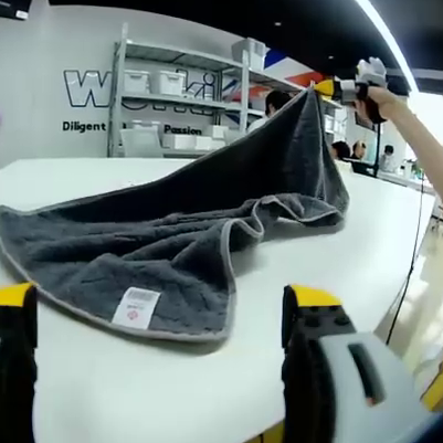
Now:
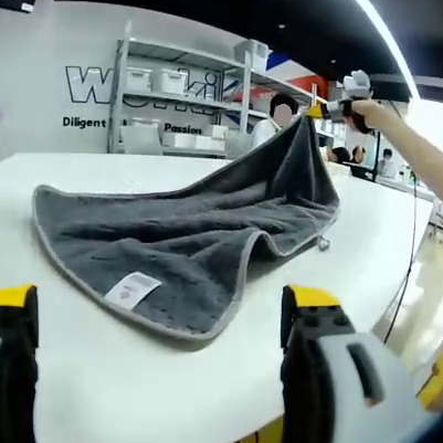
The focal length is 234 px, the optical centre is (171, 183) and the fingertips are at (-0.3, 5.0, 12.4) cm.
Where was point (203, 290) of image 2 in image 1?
[200, 291]
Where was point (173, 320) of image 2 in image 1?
[191, 327]
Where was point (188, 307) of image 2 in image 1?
[195, 310]
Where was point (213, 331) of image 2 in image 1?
[226, 329]
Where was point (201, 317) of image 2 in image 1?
[211, 317]
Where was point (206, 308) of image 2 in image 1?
[210, 308]
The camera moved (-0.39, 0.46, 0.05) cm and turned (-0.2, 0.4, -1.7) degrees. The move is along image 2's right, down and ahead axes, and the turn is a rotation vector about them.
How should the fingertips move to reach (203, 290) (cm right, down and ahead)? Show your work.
Match in image 1: (200, 291)
Lens distortion: too large to triangulate
Estimated depth ≈ 20.9 cm
Right of the camera ≈ 3.1 cm
Down from the camera ≈ 10.5 cm
Offset = (right, down, depth) - fingertips = (3.1, 10.5, 20.9) - (-0.3, 5.0, 12.4) = (3.4, 5.5, 8.5) cm
Would the fingertips close on that exact spot? no
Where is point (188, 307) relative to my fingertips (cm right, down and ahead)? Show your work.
Match in image 1: (195, 310)
Lens distortion: too large to triangulate
Estimated depth ≈ 19.0 cm
Right of the camera ≈ 1.5 cm
Down from the camera ≈ 11.3 cm
Offset = (right, down, depth) - fingertips = (1.5, 11.3, 19.0) - (-0.3, 5.0, 12.4) = (1.8, 6.3, 6.6) cm
Would the fingertips close on that exact spot? no
